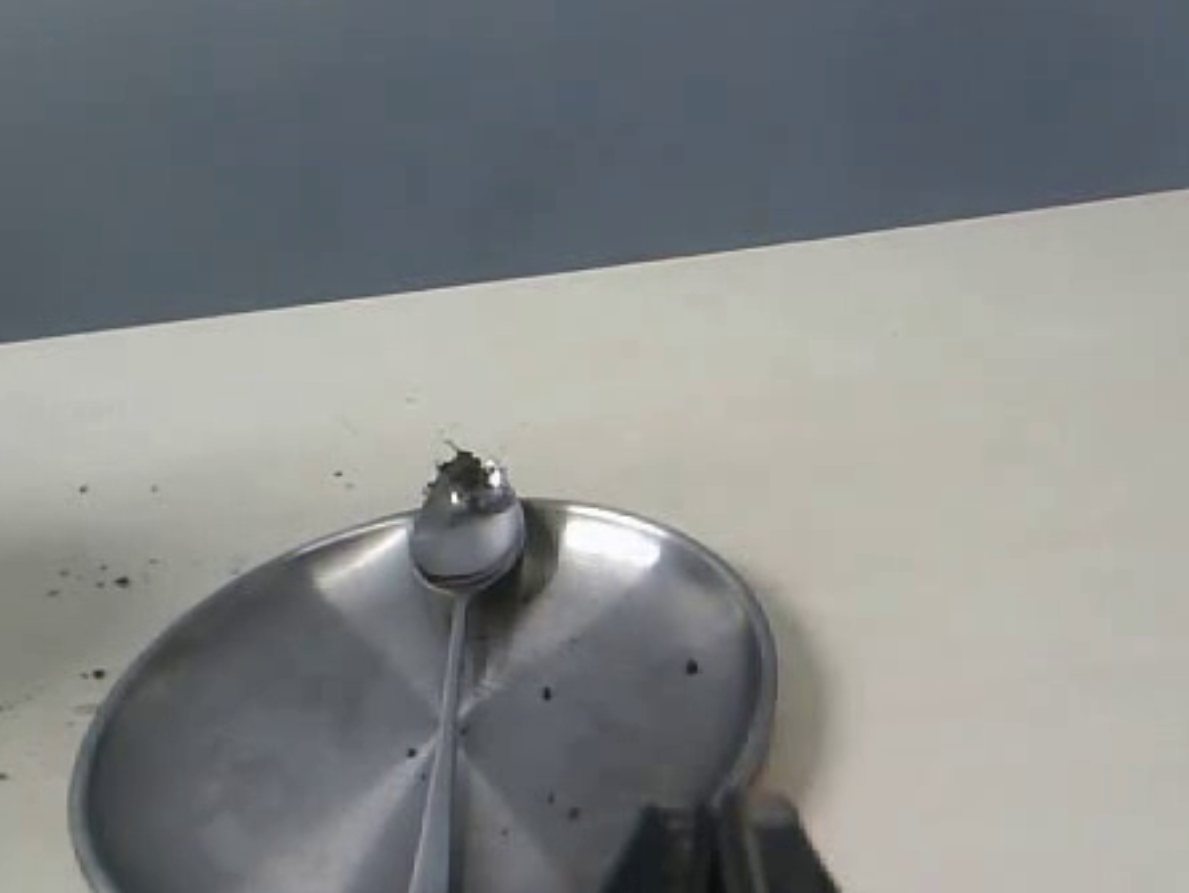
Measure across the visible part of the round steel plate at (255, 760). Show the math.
Real span ≈ 20.3 cm
Edge pixels: (80, 861), (767, 632)
Apparent span = √((767 − 80)² + (861 − 632)²) = 724 px
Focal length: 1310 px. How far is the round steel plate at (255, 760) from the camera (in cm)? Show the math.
Distance from the camera = focal length × real span ÷ apparent span = 1310 × 20.3 ÷ 724 = 36.7 cm
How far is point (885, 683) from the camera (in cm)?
41.3
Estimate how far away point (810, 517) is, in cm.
49.0
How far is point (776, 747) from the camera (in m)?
0.394
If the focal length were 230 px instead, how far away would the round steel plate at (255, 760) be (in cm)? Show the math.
Distance from the camera = focal length × real span ÷ apparent span = 230 × 20.3 ÷ 724 = 6.4 cm
